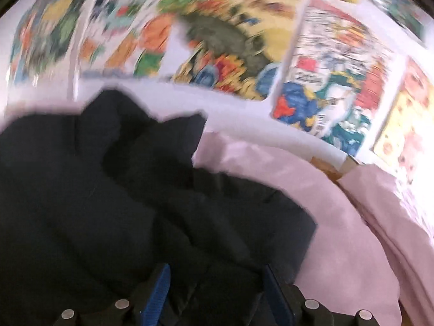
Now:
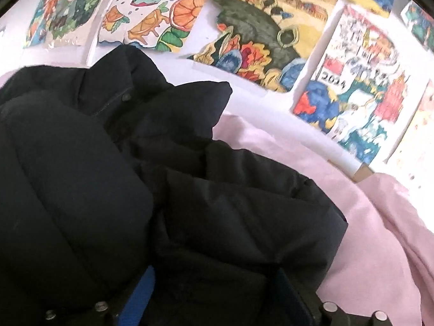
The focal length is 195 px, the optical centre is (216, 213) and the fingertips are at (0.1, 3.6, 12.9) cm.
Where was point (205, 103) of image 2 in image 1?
[182, 136]
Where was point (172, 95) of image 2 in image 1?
[154, 133]
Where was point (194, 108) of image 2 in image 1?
[174, 142]
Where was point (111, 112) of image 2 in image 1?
[105, 153]
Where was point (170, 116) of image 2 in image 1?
[155, 152]
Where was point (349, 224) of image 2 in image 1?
[321, 225]
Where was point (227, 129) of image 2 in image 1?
[209, 149]
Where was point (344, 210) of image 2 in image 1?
[316, 213]
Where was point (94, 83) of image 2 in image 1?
[86, 128]
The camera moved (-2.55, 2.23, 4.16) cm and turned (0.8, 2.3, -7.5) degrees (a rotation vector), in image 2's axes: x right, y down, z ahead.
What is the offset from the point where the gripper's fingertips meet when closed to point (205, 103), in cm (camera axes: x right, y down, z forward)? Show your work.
Same point in image 1: (182, 136)
Lens distortion: too large to triangulate
Depth ≈ 18.4 cm
Right of the camera ≈ -1.2 cm
Down from the camera ≈ -11.7 cm
Offset = (right, down, depth) - fingertips = (-1.2, -11.7, 18.4) - (0.1, 3.6, 12.9) = (-1.3, -15.3, 5.5) cm
Is that point where the fingertips would close? no
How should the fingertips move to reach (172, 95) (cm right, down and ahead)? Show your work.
Same point in image 1: (154, 133)
Lens distortion: too large to triangulate
Depth ≈ 17.9 cm
Right of the camera ≈ -4.7 cm
Down from the camera ≈ -12.8 cm
Offset = (right, down, depth) - fingertips = (-4.7, -12.8, 17.9) - (0.1, 3.6, 12.9) = (-4.8, -16.4, 5.0) cm
Is that point where the fingertips would close? no
